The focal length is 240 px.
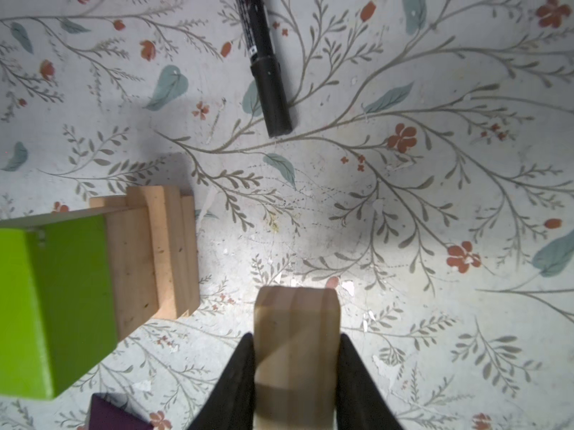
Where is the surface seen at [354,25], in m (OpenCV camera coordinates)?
(0.039, -0.100, 0.133)

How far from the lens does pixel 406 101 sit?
0.134 m

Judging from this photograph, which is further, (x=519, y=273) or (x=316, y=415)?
(x=519, y=273)

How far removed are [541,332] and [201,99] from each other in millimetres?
247

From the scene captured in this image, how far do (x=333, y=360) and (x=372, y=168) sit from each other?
3.99 inches

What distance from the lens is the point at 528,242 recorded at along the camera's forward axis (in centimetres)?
13.3

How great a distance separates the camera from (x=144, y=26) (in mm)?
154

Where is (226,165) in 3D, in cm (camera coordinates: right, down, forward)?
(-3.9, -3.0, 15.8)

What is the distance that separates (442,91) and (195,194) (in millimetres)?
161

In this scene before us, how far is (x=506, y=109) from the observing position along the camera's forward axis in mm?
125

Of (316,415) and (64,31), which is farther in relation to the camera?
(64,31)

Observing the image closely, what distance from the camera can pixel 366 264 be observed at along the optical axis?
15.2 cm

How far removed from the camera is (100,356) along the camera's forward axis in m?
0.110

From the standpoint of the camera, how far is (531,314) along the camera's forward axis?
5.43 inches

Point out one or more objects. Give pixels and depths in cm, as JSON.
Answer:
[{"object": "tan block", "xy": [296, 313], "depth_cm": 7.9}]

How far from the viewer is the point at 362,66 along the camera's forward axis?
135mm

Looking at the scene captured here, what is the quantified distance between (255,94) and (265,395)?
0.469 ft

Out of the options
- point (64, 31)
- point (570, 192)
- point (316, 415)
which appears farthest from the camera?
point (64, 31)
